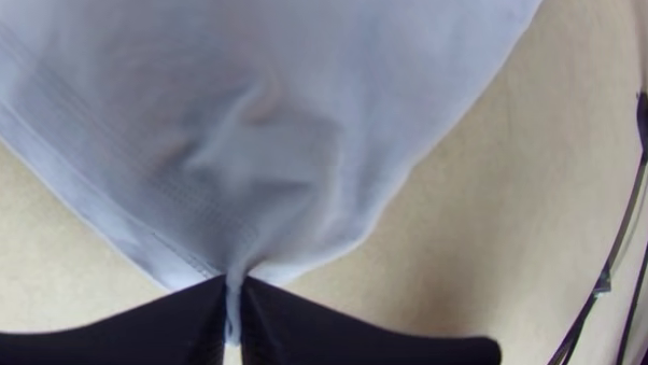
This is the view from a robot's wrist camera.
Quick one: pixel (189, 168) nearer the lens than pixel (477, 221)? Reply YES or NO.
YES
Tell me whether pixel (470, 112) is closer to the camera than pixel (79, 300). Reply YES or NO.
NO
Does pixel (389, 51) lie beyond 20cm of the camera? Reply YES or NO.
NO
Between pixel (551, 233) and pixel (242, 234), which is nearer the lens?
Pixel (242, 234)
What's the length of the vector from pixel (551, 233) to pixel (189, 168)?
Approximately 19.8cm
